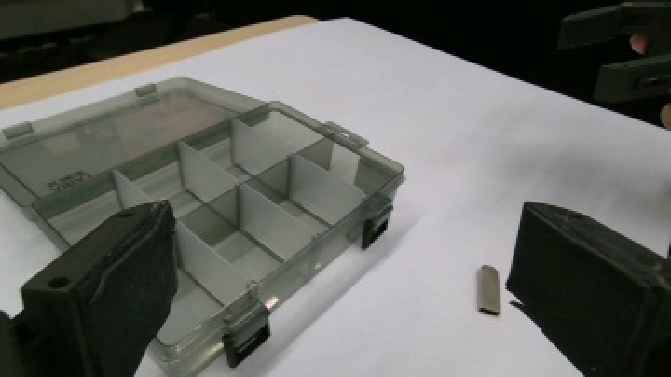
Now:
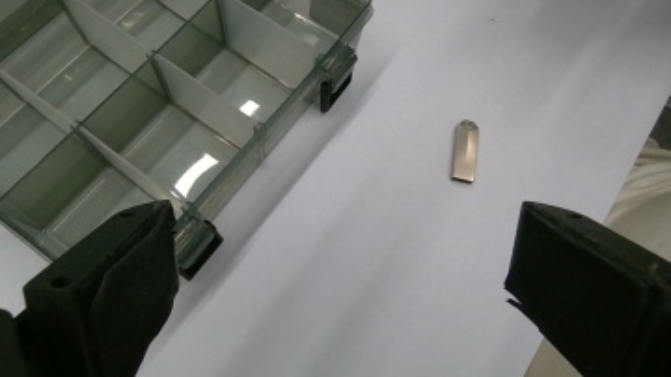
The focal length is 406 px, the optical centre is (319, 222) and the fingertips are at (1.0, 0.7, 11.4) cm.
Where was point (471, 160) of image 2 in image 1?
[494, 296]
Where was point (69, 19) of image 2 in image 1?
[178, 168]
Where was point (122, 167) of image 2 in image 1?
[194, 267]
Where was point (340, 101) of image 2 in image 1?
[377, 243]
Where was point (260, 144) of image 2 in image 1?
[314, 255]
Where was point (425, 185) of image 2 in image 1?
[455, 313]
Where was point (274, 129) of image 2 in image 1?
[326, 247]
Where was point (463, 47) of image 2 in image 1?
[477, 216]
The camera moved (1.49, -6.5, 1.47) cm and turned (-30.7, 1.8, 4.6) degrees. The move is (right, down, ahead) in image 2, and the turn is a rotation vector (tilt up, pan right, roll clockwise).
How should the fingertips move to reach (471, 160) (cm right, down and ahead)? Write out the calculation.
In image 1: (494, 296)
Lens distortion: small
Without the rotation = (494, 296) rotated by (30.7, -1.8, -4.6) degrees = (485, 57)
Disparity in y = 57 - 160 = -103 px
Pixels from centre = 57 - 222 = -165 px
Depth = (focal length · move down - pixels from centre · move ahead) / disparity = (406 · (-6.5) - (-165) · 1.47) / (-103) = (-2639 - (-242.55)) / (-103) = -2396.45 / (-103) = 23.3 cm
Right of the camera = (x - centre x) · depth / focal length = (471 - 319) · 23.3 / 406 = 8.7 cm
Down from the camera = (y - centre y) · depth / focal length = (160 - 222) · 23.3 / 406 = -3.6 cm
From the fingertips = (right, down, depth) - fingertips = (8.7, -3.6, 23.3) - (1.0, 0.7, 11.4) = (7.7, -4.3, 11.9) cm
Would the fingertips close on that exact spot? no
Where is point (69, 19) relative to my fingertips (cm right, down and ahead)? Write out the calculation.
In image 1: (178, 168)
Lens distortion: small
Without the rotation = (178, 168) rotated by (30.7, -1.8, -4.6) degrees = (110, -84)
Disparity in y = -84 - 19 = -103 px
Pixels from centre = -84 - 222 = -306 px
Depth = (focal length · move down - pixels from centre · move ahead) / disparity = (406 · (-6.5) - (-306) · 1.47) / (-103) = (-2639 - (-449.82)) / (-103) = -2189.18 / (-103) = 21.3 cm
Right of the camera ≈ -13.2 cm
Down from the camera ≈ -10.8 cm
From the fingertips = (right, down, depth) - fingertips = (-13.2, -10.8, 21.3) - (1.0, 0.7, 11.4) = (-14.2, -11.5, 9.9) cm
Would the fingertips close on that exact spot? no
